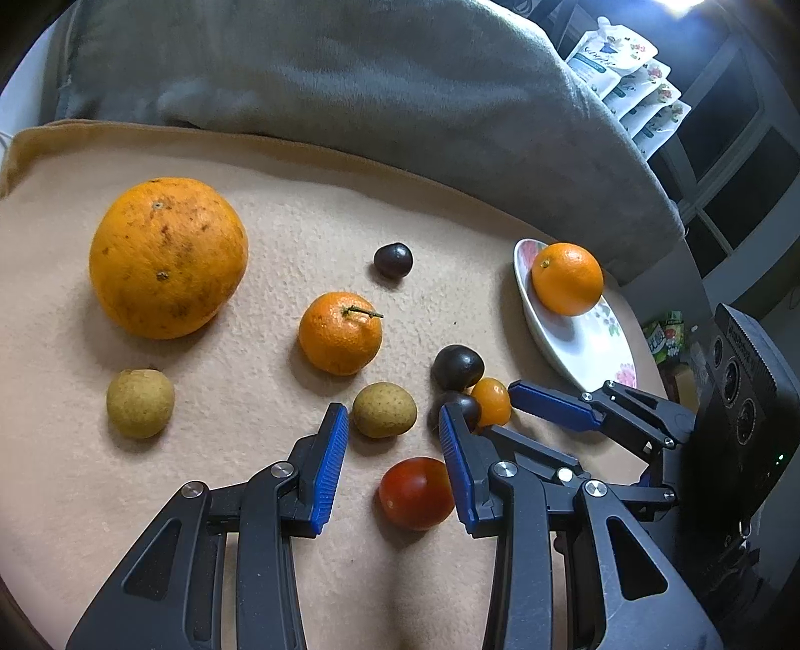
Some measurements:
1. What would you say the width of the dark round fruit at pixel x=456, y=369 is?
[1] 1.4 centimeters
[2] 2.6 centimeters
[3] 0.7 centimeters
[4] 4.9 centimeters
2
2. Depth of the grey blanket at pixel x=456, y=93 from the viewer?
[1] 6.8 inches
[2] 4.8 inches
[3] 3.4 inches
1
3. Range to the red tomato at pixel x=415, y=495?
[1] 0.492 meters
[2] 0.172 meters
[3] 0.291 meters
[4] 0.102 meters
4
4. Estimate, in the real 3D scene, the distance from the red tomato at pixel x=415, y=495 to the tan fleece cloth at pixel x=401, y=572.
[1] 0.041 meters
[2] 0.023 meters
1
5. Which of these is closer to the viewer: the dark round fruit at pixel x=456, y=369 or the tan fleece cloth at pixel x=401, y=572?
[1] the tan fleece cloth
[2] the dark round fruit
1
